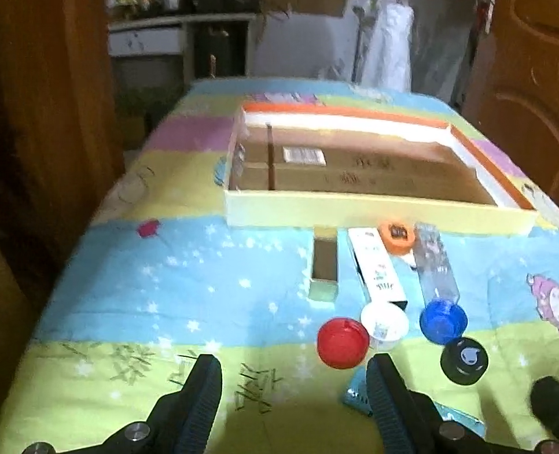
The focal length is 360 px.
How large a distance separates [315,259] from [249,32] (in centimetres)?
164.4

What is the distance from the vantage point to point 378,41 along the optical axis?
1.391 metres

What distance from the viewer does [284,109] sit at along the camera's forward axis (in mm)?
451

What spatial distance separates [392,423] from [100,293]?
20.6 centimetres

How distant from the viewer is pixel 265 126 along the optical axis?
1.504ft

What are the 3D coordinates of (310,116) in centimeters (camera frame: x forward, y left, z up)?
(45.7, -4.0, 14.8)

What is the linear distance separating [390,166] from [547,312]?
8.85 inches

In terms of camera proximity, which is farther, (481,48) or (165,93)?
(165,93)

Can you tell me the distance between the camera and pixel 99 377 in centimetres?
16.9

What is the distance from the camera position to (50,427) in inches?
5.47

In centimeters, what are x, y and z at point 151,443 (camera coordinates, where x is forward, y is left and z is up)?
(6.8, 3.1, -5.0)

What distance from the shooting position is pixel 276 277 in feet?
0.792

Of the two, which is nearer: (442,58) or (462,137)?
(462,137)

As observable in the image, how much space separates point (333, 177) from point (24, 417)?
32.6 centimetres

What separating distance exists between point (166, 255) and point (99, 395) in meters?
0.117

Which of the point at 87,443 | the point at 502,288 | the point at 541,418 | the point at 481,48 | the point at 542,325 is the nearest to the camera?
the point at 541,418

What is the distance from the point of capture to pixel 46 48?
0.205 metres

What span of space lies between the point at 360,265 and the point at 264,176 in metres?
0.143

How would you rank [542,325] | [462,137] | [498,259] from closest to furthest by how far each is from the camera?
1. [542,325]
2. [498,259]
3. [462,137]

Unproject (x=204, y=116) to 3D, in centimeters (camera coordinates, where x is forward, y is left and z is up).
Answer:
(49.8, 11.0, 16.4)

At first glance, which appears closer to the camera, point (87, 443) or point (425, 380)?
point (87, 443)

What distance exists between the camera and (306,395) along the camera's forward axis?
0.173m

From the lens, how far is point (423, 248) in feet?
0.823
